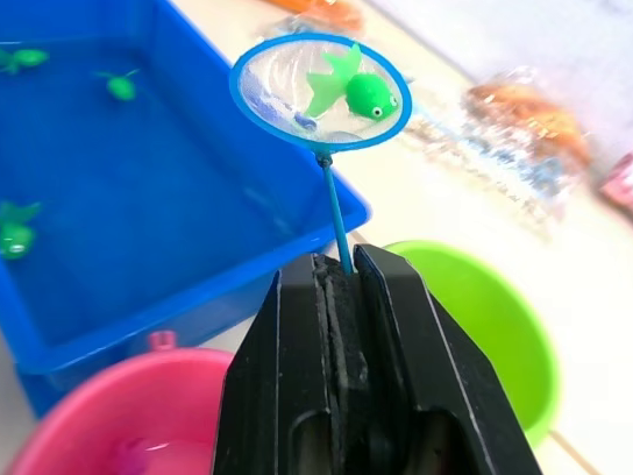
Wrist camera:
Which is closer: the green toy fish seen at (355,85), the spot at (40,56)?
The green toy fish seen at (355,85).
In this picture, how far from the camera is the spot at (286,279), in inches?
3.0 inches.
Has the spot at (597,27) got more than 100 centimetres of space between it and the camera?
Nope.
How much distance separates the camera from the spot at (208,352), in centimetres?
17.9 centimetres.
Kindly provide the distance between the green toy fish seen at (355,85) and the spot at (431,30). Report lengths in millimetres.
551 millimetres.
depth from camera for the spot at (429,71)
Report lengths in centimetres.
63.0 centimetres.
